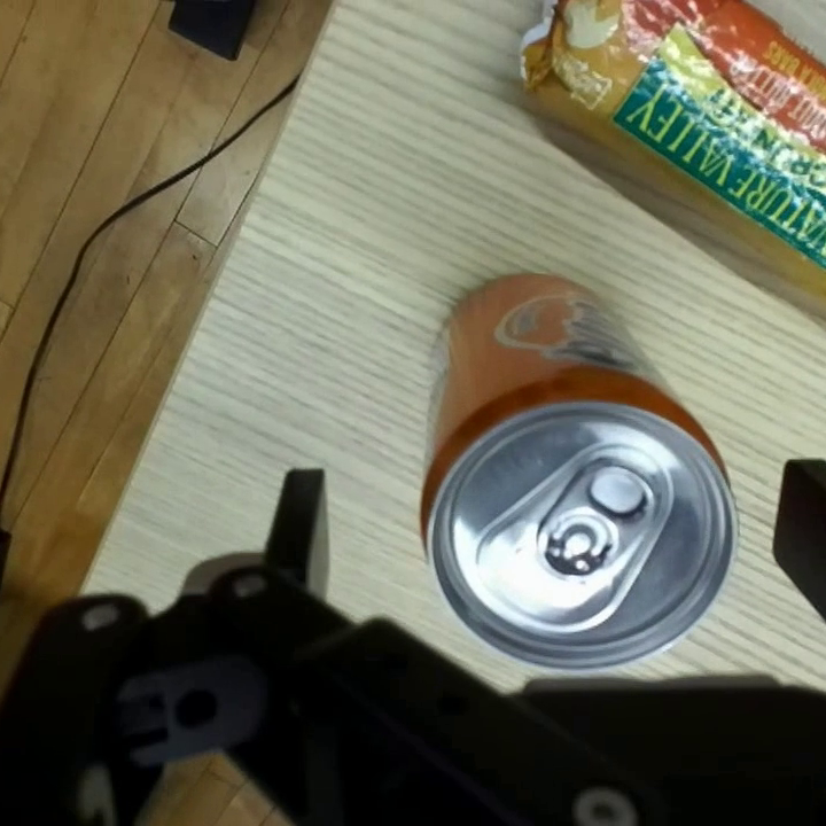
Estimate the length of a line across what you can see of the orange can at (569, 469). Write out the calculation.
Actual span ≈ 5.2 cm
Edge pixels: (436, 577), (667, 391)
Apparent span = √((667 − 436)² + (577 − 391)²) = 297 px
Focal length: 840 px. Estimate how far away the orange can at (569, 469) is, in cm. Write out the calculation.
Distance from the camera = focal length × actual span ÷ apparent span = 840 × 5.2 ÷ 297 = 14.7 cm
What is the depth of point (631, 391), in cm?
14.3
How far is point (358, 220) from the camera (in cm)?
23.4
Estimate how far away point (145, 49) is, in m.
0.92
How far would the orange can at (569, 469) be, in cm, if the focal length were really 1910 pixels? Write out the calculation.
Distance from the camera = focal length × actual span ÷ apparent span = 1910 × 5.2 ÷ 297 = 33.4 cm
